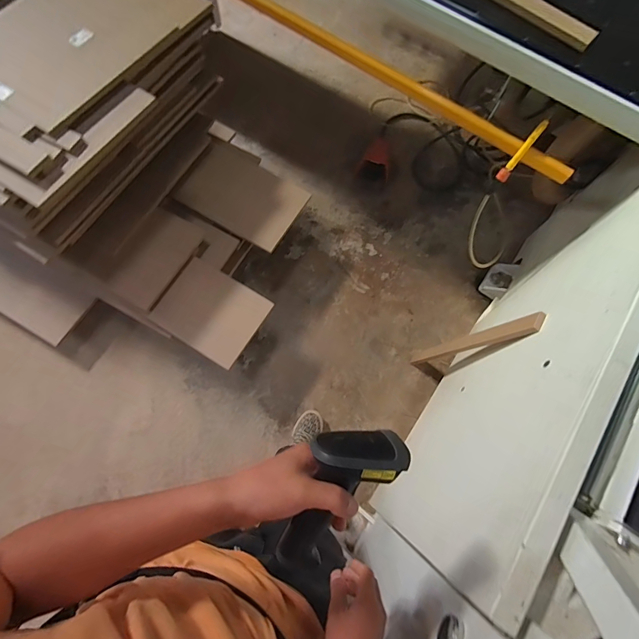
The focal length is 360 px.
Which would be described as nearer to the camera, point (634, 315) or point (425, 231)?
point (634, 315)

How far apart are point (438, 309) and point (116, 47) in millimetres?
1475

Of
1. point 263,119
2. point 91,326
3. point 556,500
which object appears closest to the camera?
point 556,500

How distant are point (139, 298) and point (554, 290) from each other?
128.9cm

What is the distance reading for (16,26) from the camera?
94.7 cm

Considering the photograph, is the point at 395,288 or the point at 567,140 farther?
the point at 395,288

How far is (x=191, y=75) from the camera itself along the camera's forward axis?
4.084ft

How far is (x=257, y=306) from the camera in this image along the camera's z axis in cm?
128.3

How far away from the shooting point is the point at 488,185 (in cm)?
170.6

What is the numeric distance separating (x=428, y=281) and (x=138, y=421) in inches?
54.50

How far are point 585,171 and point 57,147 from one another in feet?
5.701

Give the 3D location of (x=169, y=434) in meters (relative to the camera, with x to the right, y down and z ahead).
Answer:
(-0.601, 0.463, 1.443)

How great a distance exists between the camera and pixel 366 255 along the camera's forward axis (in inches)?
66.21

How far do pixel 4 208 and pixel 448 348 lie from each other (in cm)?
138.9

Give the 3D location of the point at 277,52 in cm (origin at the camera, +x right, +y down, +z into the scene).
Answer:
(-23.3, -146.7, 197.3)

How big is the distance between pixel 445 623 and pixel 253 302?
101.0cm

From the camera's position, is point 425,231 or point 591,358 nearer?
point 591,358

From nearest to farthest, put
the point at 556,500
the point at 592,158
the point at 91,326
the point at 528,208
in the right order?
the point at 556,500 → the point at 592,158 → the point at 91,326 → the point at 528,208

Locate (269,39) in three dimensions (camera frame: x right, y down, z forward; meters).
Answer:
(-0.266, -1.501, 1.927)

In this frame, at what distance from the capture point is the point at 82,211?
3.860 feet

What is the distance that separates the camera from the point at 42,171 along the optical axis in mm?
896

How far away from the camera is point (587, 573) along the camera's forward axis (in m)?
0.446

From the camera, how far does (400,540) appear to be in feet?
2.799
